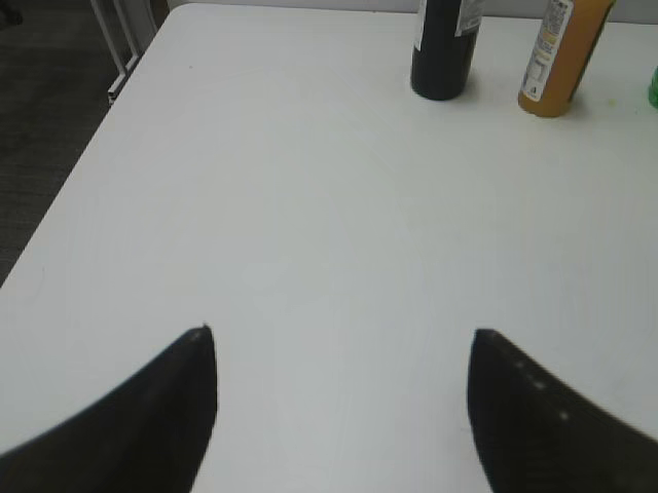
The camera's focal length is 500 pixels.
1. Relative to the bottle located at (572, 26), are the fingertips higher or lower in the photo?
In the photo, the fingertips appear lower than the bottle located at (572, 26).
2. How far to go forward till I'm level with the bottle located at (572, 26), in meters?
Approximately 0.377 meters.
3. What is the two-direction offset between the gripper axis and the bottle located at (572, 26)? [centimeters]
The gripper should go 20.5 centimeters to the right and 8.2 centimeters up.
